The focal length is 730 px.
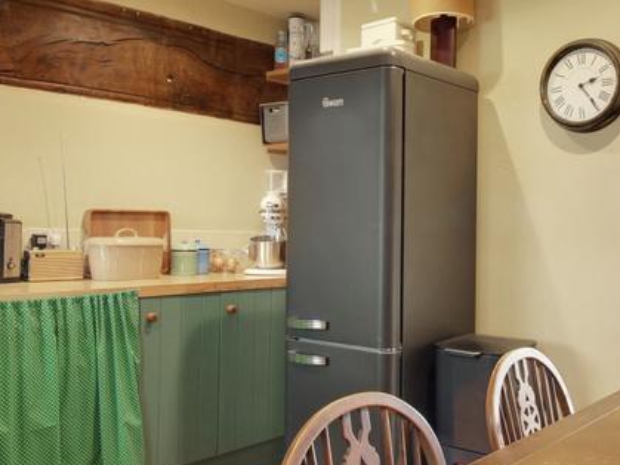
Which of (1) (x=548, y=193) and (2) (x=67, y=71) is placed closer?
(1) (x=548, y=193)

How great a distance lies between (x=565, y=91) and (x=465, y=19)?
1.99 ft

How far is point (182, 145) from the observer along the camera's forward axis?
419cm

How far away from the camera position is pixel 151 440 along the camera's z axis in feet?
10.4

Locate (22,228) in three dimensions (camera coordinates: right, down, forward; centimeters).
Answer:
(-129, -2, 357)

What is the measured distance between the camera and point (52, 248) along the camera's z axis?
364cm

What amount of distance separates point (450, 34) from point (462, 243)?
0.98 metres

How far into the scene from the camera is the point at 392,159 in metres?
2.80

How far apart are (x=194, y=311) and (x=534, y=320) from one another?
4.95 feet

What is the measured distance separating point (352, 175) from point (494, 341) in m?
0.94

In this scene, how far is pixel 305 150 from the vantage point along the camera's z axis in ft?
10.0

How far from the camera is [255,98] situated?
456 cm

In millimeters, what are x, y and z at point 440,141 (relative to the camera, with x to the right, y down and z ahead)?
(565, -391, 3062)

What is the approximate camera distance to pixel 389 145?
2793mm

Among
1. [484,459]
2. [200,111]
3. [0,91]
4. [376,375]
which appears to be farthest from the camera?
[200,111]

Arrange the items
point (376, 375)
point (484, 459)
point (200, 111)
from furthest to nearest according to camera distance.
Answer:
1. point (200, 111)
2. point (376, 375)
3. point (484, 459)

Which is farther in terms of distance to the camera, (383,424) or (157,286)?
(157,286)

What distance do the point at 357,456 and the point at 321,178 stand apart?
70.7 inches

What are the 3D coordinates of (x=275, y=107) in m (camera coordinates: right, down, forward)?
(-0.18, -0.74, 4.32)

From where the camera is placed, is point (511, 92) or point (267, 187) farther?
point (267, 187)

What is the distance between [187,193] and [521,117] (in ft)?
6.35

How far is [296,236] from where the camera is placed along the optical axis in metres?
3.09

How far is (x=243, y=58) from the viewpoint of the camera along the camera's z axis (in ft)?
14.7
